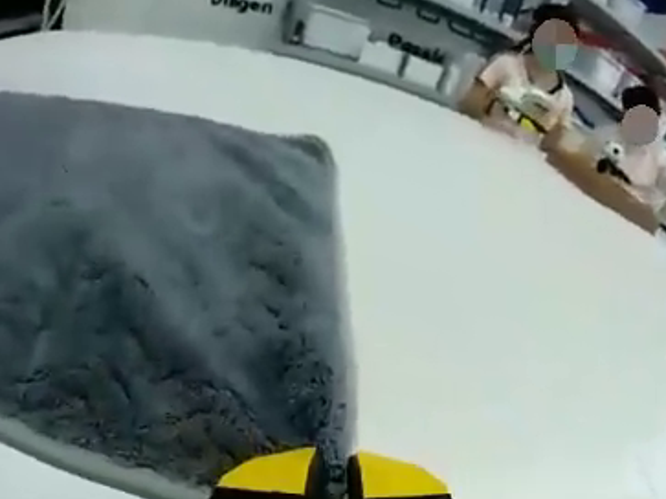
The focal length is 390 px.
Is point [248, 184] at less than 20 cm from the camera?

No.

